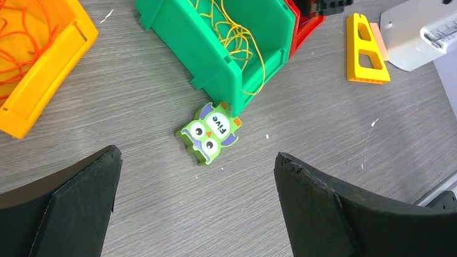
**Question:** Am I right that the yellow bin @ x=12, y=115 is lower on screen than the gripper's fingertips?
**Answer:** no

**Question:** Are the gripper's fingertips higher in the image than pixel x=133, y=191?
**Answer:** yes

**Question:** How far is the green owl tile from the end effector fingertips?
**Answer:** about 14.8 centimeters

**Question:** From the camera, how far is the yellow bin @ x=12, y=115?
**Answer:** about 20.2 centimeters

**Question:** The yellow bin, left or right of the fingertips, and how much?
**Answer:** left 14.0 centimeters

